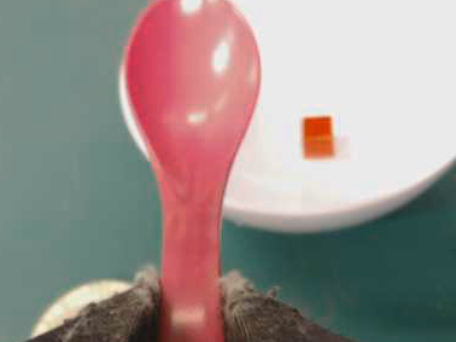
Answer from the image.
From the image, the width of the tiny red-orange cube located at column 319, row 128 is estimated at 1.4 centimeters.
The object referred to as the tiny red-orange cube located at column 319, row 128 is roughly 2.0 centimeters long.
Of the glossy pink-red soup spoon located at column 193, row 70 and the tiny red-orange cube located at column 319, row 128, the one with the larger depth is the tiny red-orange cube.
